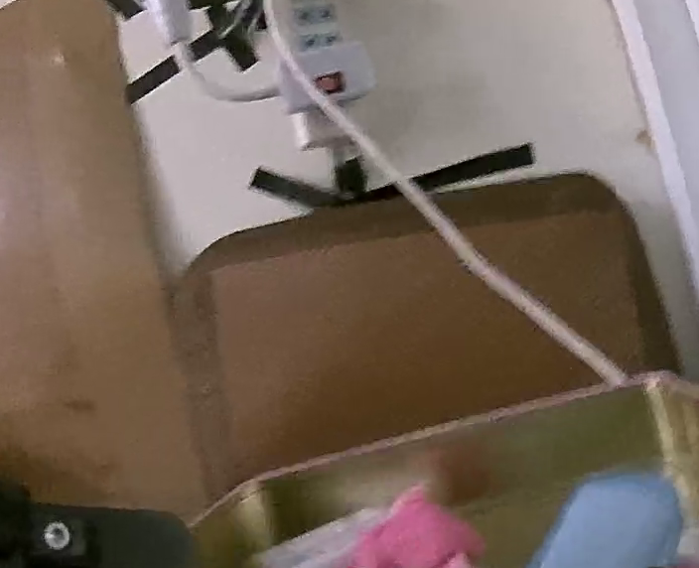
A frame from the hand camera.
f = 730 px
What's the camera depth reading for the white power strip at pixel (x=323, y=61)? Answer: 51.6 centimetres
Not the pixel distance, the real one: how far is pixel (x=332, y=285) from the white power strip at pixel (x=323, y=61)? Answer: 16.4 centimetres
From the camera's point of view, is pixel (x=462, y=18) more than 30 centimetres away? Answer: yep
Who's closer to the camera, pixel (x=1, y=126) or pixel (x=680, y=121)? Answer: pixel (x=680, y=121)
